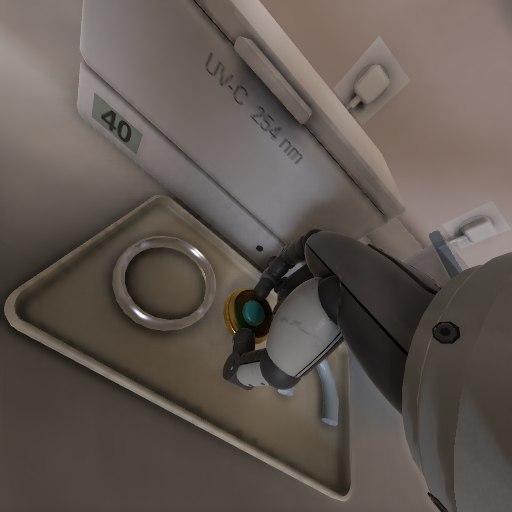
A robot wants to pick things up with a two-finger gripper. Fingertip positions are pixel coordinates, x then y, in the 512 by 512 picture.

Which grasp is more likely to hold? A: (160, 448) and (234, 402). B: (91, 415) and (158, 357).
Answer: B

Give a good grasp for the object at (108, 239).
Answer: [[197, 459], [220, 399]]

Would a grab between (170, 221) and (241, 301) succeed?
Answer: No

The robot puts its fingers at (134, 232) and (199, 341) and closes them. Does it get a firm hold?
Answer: Yes

